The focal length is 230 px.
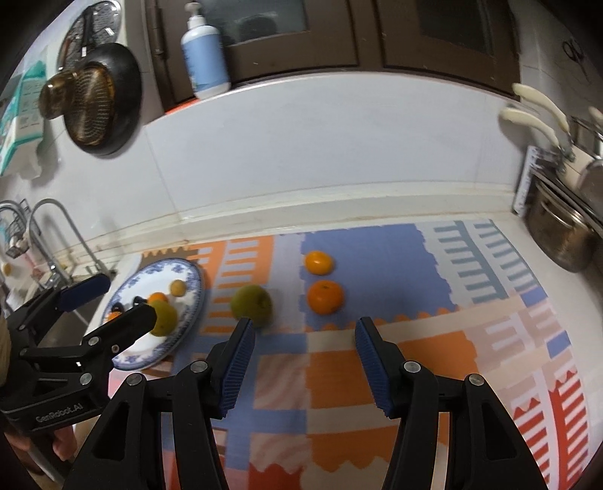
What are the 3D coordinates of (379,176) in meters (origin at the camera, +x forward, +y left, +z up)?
(0.358, -0.125, 0.138)

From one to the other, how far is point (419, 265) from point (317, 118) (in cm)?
25.6

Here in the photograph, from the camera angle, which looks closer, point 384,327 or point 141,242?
point 384,327

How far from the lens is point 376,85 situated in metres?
0.254

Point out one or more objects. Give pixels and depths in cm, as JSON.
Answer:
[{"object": "matte green pear-shaped fruit", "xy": [251, 304], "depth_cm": 23.8}, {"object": "white tiled wall", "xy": [339, 151], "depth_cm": 33.0}]

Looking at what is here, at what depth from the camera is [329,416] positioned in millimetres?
176

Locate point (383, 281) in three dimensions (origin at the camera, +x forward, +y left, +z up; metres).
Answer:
(0.287, -0.101, -0.029)

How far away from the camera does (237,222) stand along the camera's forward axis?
1.310ft

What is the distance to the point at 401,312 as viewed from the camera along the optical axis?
0.249 meters

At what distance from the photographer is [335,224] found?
38.9 centimetres

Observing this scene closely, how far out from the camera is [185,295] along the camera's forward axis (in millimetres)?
306

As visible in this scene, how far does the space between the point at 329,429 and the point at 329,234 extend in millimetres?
280

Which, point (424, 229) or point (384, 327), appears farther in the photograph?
point (424, 229)

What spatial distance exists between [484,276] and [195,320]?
16.00 inches

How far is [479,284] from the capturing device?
0.253 m

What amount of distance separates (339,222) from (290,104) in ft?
0.692

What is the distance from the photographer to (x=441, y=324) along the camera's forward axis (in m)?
0.226

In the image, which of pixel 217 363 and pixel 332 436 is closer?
pixel 217 363
